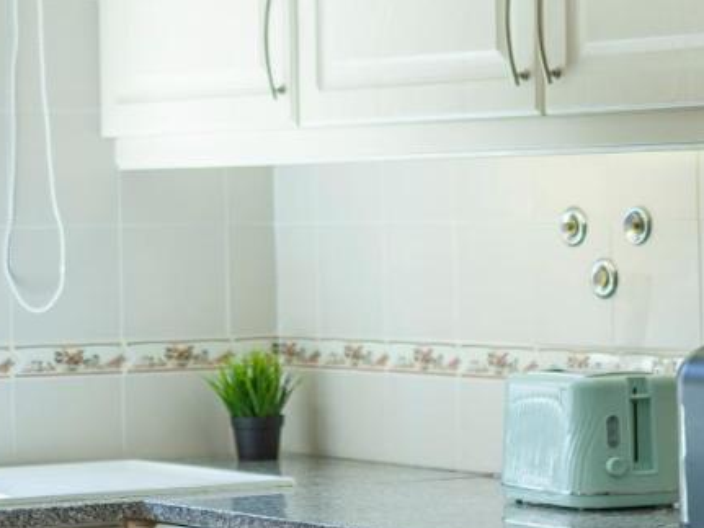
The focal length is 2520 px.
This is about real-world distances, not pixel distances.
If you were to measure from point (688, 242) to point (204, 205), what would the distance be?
43.4 inches

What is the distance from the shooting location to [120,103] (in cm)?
426

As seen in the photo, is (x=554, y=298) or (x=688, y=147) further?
(x=554, y=298)

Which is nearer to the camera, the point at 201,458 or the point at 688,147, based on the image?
the point at 688,147

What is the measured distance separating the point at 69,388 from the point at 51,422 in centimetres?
7

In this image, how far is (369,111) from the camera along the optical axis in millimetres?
3730

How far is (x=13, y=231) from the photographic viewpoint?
4.28 m

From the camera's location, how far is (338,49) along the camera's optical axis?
12.4ft

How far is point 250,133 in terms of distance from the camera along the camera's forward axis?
13.0 ft

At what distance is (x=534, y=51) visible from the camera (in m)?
3.43

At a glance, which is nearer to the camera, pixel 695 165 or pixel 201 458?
pixel 695 165

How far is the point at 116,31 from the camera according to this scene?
14.0 ft

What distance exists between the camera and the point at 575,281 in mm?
3891

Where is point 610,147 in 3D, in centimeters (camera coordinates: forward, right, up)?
(336, 34, 15)

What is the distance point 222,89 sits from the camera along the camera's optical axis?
13.2 feet

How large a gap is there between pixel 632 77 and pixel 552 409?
507 mm

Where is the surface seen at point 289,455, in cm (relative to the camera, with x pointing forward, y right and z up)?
(446, -11, -34)

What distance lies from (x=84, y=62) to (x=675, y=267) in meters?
1.19

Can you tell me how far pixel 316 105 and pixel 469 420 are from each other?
2.01 feet

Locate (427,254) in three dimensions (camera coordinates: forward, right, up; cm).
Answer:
(420, 12, 2)

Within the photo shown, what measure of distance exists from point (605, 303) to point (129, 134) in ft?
2.99
